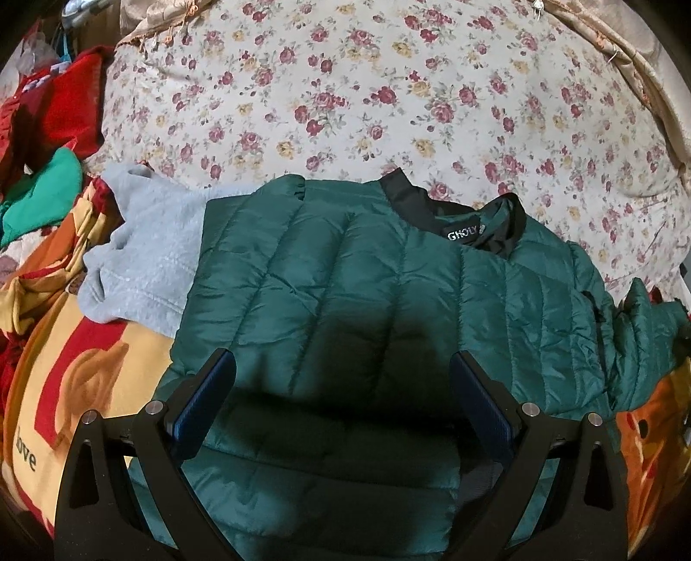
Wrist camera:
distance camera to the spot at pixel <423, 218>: 10 inches.
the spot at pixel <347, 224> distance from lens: 9 inches.
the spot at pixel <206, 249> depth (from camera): 8 inches.
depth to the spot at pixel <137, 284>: 7 inches.
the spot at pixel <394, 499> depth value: 5 inches.
